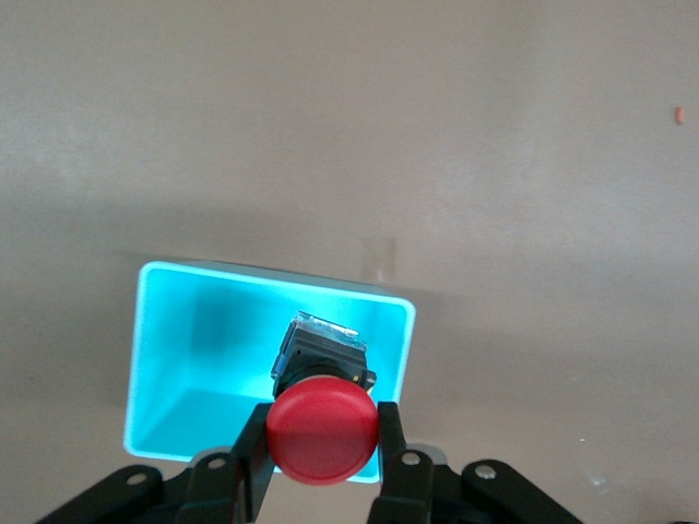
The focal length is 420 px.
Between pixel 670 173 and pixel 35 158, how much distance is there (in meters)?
0.421

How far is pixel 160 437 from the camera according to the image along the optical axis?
239 millimetres

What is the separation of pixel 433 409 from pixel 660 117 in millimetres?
255

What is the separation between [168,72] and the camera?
0.263m

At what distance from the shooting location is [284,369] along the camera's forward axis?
17.3 centimetres

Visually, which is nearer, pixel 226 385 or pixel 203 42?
pixel 203 42

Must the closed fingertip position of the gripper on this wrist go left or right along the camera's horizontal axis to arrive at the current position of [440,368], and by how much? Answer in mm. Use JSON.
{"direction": "right", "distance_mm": 73}

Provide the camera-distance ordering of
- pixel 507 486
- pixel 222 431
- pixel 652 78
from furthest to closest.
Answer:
pixel 652 78
pixel 222 431
pixel 507 486

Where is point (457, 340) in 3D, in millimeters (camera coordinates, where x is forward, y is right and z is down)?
(299, 74, 52)

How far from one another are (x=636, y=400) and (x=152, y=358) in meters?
0.337

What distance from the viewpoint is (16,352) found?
282 millimetres

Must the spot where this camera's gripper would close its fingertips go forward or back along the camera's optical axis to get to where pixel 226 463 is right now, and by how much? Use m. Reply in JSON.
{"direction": "back", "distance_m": 0.049}

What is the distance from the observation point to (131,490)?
0.102 m

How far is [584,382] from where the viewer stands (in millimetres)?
309

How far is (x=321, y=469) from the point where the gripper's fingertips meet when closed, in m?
0.027

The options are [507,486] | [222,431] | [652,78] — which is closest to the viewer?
[507,486]

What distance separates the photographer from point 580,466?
0.319m

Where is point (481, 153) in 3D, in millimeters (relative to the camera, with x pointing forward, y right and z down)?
(281, 85, -76)

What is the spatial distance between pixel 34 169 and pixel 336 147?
19.3cm

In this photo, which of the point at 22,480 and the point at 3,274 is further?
the point at 22,480

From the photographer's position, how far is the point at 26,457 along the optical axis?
29.3cm

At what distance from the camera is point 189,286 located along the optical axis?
0.272 m

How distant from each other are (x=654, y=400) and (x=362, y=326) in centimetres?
22.9

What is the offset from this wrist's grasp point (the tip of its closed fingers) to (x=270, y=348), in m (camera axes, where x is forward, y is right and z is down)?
(0.127, -0.046, -0.006)

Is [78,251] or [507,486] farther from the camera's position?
[78,251]

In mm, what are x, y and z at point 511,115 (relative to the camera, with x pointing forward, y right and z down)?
(278, 105, -100)

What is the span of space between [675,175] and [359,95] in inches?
8.85
